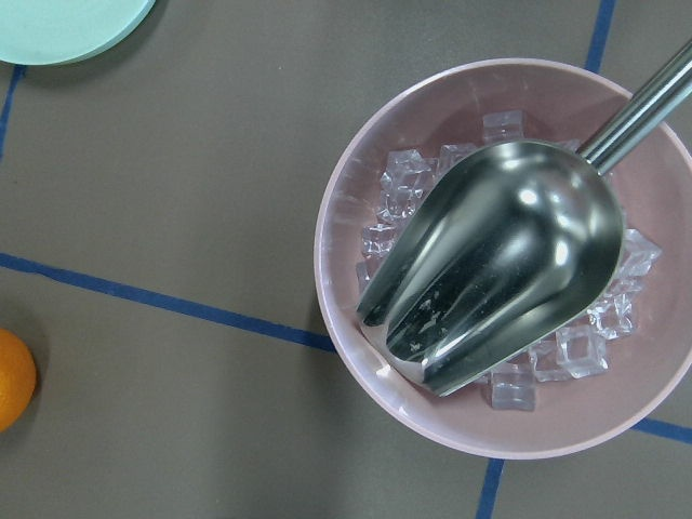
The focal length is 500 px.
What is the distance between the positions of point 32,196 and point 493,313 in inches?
13.03

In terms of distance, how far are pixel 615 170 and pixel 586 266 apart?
8.0 cm

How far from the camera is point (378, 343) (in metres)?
0.291

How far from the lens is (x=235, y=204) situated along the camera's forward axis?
0.355 meters

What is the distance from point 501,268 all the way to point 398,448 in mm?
157

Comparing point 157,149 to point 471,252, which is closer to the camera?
point 471,252

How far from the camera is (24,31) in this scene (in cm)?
36.5

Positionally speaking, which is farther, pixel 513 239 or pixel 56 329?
pixel 56 329

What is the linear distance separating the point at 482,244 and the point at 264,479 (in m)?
0.223

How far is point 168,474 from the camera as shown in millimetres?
349

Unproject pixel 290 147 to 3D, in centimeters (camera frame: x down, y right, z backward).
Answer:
(-7.8, -4.0, -35.5)

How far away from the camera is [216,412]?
350mm

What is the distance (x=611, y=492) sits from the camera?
33.0 centimetres

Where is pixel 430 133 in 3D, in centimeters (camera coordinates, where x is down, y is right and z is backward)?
(-7.4, 5.0, -29.7)

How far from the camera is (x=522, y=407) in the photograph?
28.7 centimetres

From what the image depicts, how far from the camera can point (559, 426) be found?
268 mm

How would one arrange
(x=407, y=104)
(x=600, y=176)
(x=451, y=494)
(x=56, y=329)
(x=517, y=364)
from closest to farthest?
(x=600, y=176) < (x=407, y=104) < (x=517, y=364) < (x=451, y=494) < (x=56, y=329)

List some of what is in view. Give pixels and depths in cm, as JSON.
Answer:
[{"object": "pink ice bowl", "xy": [458, 423], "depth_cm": 27.0}]
